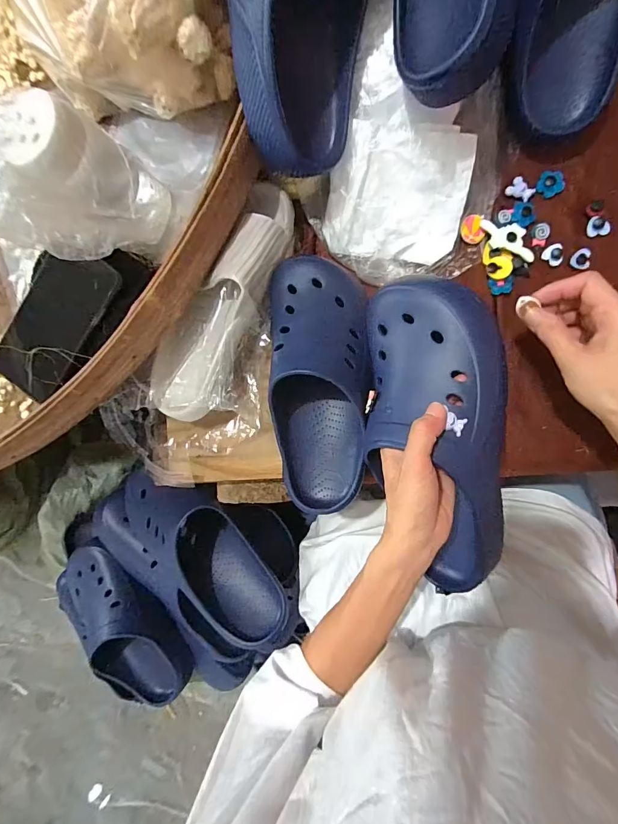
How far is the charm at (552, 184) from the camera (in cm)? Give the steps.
Edges: (535, 185), (565, 185)
Real size ~ 3.0 cm
Apparent size = 565 - 535 = 30 px
Focal length ~ 380 px
Distance from the camera = focal length * real size / apparent size = 380 * 3.0 / 30 = 38.0 cm
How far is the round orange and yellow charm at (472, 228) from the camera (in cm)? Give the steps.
Edges: (472, 214), (472, 245)
Real size ~ 3.3 cm
Apparent size = 245 - 214 = 31 px
Distance from the camera = focal length * real size / apparent size = 380 * 3.3 / 31 = 40.5 cm
